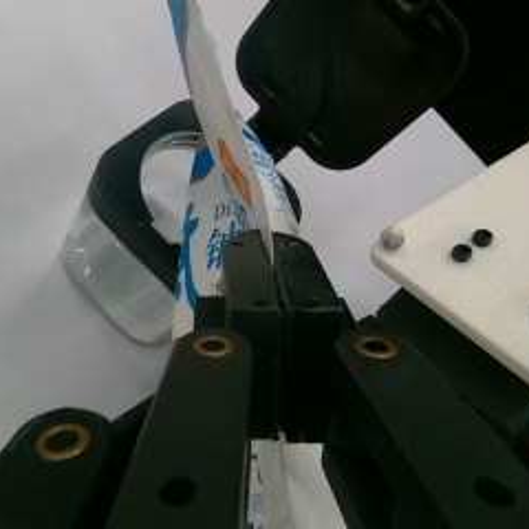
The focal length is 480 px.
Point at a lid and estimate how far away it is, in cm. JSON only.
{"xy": [347, 62], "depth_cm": 18.7}
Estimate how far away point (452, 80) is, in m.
0.175
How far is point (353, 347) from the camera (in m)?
0.075
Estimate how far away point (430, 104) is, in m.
0.182
